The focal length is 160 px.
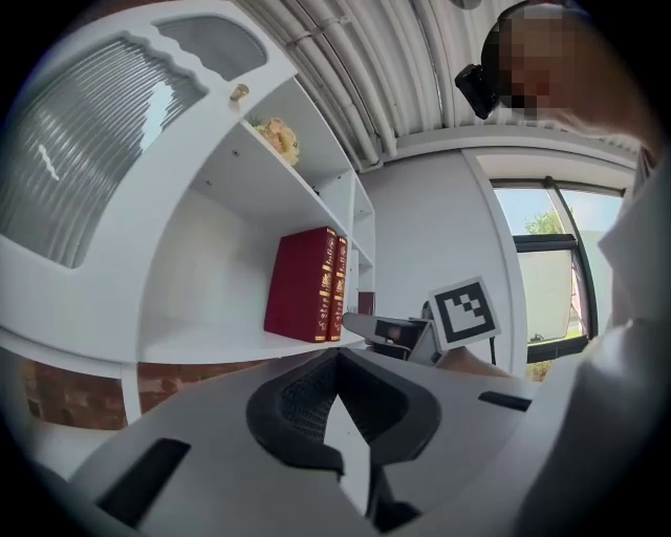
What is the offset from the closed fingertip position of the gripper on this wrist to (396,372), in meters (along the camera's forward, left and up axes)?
(-0.039, -0.024, -0.001)

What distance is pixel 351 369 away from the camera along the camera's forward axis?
0.088 m

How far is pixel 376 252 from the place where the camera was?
1.075 meters

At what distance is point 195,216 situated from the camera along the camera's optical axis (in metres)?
0.298

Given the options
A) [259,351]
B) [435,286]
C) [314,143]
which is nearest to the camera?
[259,351]

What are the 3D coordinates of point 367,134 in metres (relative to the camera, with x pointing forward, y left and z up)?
(0.907, -0.223, 0.949)

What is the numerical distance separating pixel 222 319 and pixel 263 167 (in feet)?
1.205

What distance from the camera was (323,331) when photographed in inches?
13.04

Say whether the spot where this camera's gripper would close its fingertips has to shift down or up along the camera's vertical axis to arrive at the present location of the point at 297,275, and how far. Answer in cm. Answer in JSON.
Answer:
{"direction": "up", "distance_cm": 3.9}

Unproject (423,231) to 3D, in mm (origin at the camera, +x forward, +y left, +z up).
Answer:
(969, -584, 256)

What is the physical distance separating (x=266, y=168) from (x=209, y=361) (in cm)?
31.7

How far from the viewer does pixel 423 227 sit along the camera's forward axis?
977 mm

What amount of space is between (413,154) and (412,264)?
1007 mm

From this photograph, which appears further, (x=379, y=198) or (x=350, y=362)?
(x=379, y=198)

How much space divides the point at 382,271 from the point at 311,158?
2.502ft

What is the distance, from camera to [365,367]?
3.09 inches

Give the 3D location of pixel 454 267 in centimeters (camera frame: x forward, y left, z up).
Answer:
(81.5, -70.6, 0.8)

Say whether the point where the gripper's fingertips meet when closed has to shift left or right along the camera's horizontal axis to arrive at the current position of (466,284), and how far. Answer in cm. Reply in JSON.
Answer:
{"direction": "right", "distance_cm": 12.9}

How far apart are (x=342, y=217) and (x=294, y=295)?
30.2 cm

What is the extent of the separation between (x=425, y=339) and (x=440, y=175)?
55.57 inches

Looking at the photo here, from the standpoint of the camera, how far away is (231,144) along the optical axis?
19.8 centimetres

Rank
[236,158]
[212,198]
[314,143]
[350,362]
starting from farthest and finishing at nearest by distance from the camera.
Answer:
[314,143] → [212,198] → [236,158] → [350,362]

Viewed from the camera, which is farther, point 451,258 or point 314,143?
point 451,258

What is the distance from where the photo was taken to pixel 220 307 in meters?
0.346

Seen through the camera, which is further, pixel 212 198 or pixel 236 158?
pixel 212 198

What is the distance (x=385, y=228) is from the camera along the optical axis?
110.4 cm

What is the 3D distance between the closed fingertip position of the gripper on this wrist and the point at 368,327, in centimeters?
9.0
